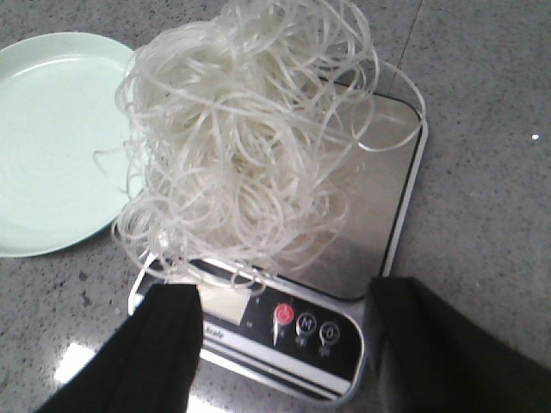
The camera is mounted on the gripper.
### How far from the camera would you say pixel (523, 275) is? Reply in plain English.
Roughly 28.2 centimeters.

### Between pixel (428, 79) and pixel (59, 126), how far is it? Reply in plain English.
Best guess: 29.3 centimeters.

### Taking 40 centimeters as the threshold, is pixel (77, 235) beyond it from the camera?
no

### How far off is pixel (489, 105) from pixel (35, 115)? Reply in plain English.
About 35.4 centimeters.

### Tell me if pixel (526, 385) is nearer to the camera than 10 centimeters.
yes

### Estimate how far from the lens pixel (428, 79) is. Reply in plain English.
I'd say 34.0 centimeters.

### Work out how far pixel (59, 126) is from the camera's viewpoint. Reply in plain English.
It's roughly 33.3 centimeters from the lens.

